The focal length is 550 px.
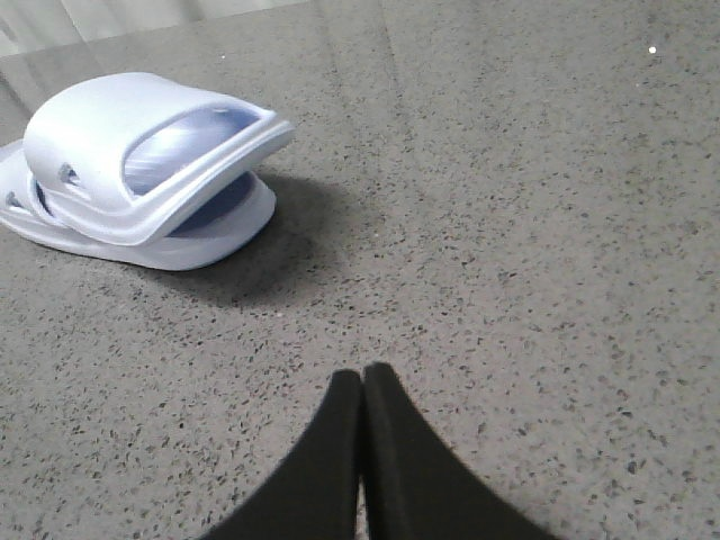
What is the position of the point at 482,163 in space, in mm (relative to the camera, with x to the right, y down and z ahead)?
(65, -53, 306)

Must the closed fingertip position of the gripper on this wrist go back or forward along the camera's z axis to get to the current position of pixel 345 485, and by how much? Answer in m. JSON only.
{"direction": "back", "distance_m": 0.045}

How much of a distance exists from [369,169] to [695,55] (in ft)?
0.66

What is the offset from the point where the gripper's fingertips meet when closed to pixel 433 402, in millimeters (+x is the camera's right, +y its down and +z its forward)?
(25, 21, 87)

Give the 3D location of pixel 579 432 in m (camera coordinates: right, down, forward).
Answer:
(0.070, 0.057, 0.181)

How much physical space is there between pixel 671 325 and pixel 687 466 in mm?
54

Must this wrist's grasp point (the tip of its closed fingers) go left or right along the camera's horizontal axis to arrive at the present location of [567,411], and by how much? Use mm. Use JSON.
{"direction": "right", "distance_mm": 68}

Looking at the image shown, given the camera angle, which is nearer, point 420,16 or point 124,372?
point 124,372

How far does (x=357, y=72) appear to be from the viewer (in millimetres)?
444

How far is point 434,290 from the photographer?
24.5 cm

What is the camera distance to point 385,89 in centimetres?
40.7

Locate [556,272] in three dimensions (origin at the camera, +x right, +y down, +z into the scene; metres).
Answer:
(0.081, 0.006, 0.233)

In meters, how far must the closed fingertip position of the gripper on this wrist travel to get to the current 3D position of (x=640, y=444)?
0.11

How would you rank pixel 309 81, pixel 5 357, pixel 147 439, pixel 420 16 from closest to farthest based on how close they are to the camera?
pixel 147 439 → pixel 5 357 → pixel 309 81 → pixel 420 16

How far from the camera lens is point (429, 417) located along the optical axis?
7.88 inches

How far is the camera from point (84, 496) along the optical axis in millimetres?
217

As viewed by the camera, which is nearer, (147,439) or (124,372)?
(147,439)

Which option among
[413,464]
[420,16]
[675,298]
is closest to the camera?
[413,464]

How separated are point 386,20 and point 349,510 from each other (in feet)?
1.68

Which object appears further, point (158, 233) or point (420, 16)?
point (420, 16)

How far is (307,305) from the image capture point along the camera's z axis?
0.26m

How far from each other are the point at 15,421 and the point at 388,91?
0.30m

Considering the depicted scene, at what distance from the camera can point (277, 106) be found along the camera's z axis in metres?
0.44

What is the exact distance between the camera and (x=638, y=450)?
0.17m

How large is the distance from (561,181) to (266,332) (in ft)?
0.53

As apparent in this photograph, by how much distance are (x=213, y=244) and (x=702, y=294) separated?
218 mm

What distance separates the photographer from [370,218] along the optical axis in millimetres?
297
